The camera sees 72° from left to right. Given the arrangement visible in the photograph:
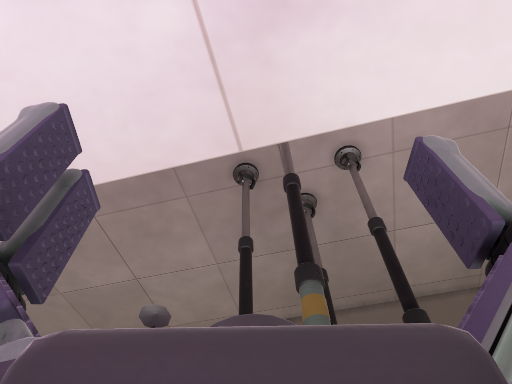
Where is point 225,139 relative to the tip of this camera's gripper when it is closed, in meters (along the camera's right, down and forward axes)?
(-0.023, -0.032, 0.168)

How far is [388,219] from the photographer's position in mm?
1483

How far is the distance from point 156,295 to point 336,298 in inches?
35.55

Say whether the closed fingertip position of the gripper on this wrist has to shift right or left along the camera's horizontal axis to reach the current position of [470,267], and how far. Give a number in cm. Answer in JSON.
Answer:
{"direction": "right", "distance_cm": 6.3}

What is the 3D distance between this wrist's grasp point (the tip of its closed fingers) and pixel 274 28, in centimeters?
15.7

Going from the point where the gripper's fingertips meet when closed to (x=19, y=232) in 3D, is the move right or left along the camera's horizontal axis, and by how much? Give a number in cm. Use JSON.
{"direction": "left", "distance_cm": 6.7}

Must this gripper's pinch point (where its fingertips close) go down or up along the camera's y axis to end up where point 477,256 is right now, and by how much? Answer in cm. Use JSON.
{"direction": "down", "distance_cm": 3.0}

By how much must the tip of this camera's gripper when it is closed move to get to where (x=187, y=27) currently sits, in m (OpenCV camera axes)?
(-0.046, -0.103, 0.116)

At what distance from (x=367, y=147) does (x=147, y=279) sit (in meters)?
1.156

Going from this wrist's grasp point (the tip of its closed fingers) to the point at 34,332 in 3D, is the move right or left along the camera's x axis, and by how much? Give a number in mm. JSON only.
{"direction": "left", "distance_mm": 36}

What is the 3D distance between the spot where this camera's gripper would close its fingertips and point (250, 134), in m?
0.169

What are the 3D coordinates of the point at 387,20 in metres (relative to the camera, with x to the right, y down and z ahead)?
(0.093, -0.121, 0.248)

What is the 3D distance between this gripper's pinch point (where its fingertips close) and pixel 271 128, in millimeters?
168

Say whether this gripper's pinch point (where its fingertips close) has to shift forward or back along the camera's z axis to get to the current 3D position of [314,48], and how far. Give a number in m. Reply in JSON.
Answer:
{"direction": "forward", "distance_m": 0.126}

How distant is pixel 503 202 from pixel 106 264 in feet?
5.641

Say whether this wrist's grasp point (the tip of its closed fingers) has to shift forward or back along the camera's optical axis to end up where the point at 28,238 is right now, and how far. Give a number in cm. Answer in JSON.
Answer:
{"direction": "back", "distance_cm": 3.0}

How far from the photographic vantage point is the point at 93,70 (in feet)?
0.866

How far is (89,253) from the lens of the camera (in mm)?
1565

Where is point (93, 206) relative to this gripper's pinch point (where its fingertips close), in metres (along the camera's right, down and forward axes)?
(-0.060, 0.018, 0.004)

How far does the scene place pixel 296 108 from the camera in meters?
0.285
